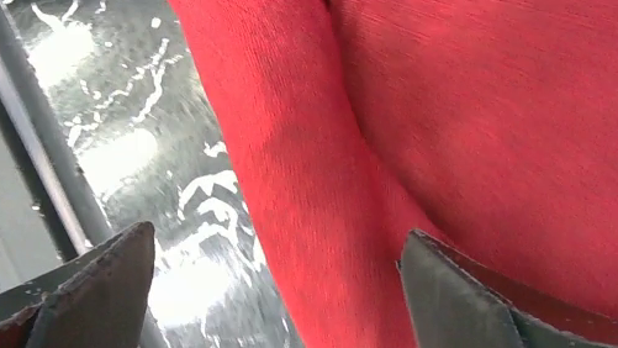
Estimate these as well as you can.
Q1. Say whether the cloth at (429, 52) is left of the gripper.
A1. No

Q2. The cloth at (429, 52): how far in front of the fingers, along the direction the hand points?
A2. Around 5.8 centimeters forward.

